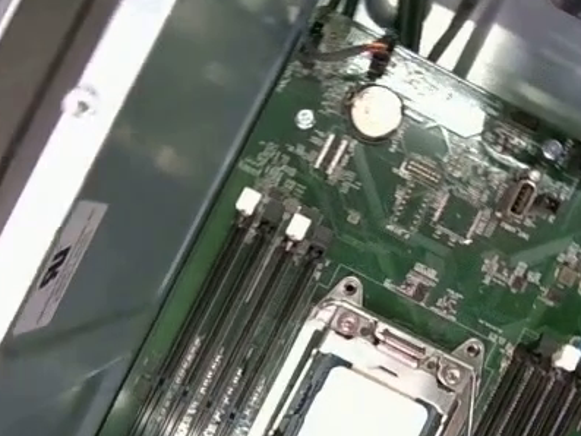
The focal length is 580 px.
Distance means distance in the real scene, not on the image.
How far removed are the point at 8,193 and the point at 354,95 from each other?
165 millimetres

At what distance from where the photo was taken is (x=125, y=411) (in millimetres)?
228

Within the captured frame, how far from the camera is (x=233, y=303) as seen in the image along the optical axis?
22.7 cm

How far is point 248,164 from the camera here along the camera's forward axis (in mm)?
234

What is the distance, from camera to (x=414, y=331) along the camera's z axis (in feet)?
0.748

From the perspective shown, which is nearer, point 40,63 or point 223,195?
point 40,63

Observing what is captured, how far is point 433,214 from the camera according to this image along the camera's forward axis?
0.230 m

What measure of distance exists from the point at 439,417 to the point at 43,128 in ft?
0.615

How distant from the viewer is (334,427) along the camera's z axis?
0.718ft

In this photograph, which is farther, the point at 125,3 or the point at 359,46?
the point at 359,46

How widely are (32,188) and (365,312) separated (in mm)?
162

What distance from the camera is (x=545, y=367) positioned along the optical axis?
8.63 inches

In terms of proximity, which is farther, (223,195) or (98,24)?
(223,195)

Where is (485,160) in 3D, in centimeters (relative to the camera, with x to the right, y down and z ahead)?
(7.9, -2.3, 23.1)

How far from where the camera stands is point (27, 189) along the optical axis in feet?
0.272

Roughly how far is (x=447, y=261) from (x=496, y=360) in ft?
0.149

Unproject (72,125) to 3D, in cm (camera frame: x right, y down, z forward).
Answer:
(-3.0, -1.3, 8.3)
